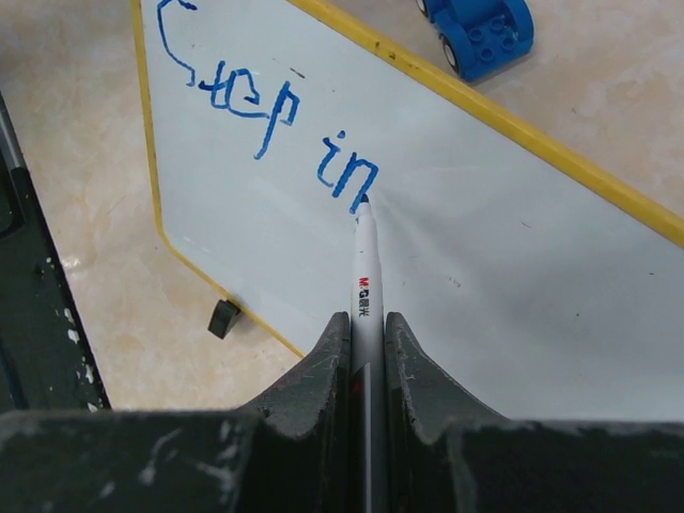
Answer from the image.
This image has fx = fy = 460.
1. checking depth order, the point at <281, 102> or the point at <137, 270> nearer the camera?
The point at <281, 102>.
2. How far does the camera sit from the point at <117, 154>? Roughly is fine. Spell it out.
Fifteen inches.
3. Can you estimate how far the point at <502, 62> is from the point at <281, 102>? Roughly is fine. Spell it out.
Eight inches.
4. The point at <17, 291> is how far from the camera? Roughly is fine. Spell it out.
Fifteen inches.
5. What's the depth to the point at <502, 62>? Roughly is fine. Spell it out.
Twelve inches.
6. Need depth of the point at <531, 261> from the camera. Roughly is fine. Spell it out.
Six inches.
